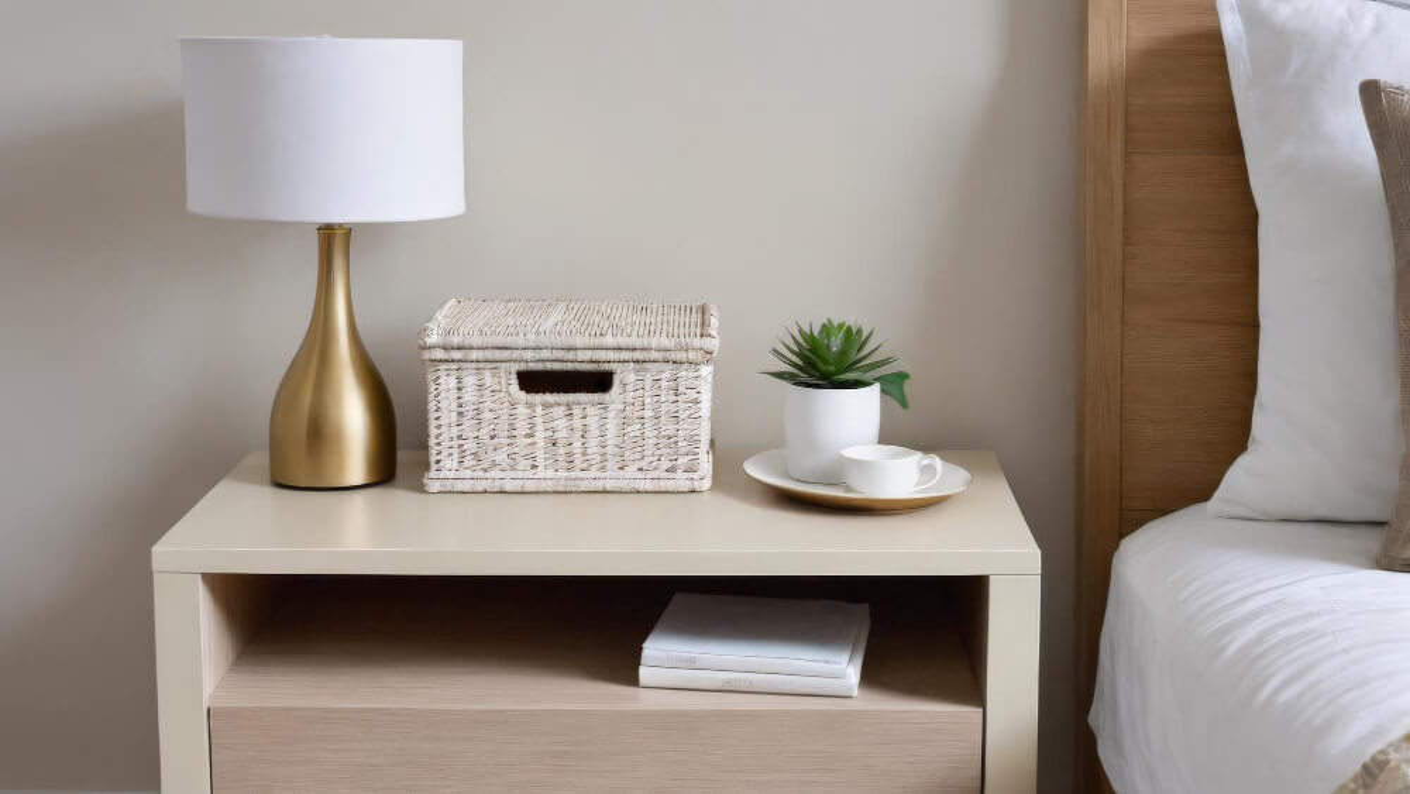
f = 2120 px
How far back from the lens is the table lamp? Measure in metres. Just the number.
1.91
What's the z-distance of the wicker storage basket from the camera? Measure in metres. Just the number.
1.99
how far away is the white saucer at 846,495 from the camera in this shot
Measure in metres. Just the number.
1.94
